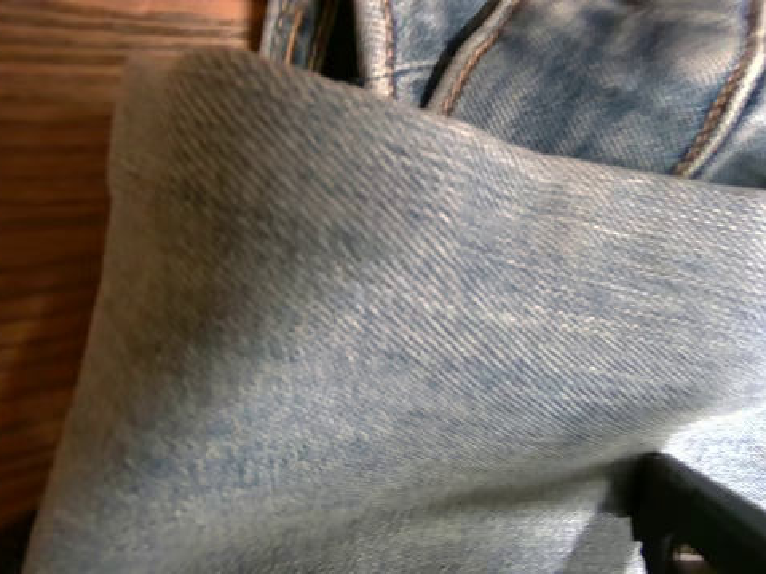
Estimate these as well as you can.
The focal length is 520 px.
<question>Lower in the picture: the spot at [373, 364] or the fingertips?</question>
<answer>The fingertips.</answer>
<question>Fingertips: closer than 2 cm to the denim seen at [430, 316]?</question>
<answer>No.</answer>
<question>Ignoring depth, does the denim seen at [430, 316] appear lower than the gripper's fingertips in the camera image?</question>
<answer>No.</answer>
